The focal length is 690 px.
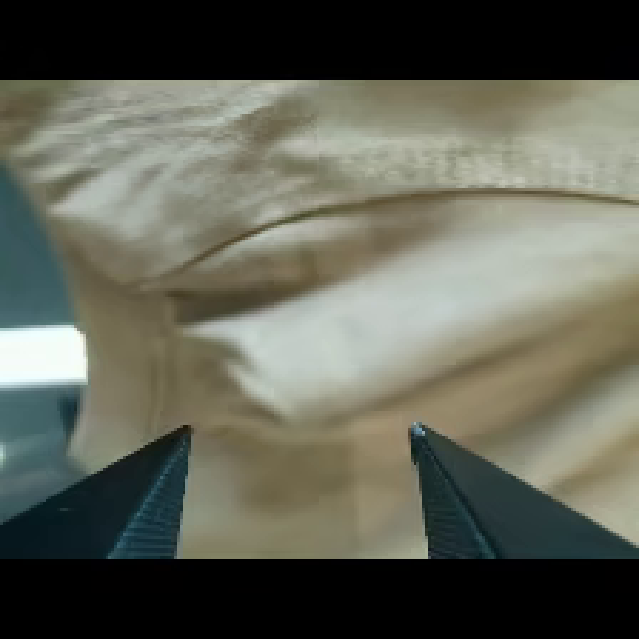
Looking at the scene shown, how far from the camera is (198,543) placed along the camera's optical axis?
259 mm

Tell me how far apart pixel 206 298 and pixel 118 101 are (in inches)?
2.51

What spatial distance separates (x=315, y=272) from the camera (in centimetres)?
21.8

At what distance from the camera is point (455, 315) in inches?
8.62

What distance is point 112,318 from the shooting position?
221 mm

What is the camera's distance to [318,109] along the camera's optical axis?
19.7 cm

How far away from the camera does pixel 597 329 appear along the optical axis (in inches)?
8.89

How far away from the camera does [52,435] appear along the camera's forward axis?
9.43 inches

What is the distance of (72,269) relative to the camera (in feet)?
0.705

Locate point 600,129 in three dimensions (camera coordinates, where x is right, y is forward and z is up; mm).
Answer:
(88, 201, 59)

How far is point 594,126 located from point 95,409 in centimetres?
18.2

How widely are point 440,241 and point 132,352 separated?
4.19 inches

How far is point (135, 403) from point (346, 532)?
93mm

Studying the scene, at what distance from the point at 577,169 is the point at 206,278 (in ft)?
0.384

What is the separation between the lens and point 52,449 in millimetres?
242

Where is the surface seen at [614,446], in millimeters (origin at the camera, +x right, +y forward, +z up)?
(112, 243, -41)

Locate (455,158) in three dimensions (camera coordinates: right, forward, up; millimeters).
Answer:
(46, 204, 52)

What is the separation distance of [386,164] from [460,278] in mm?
44
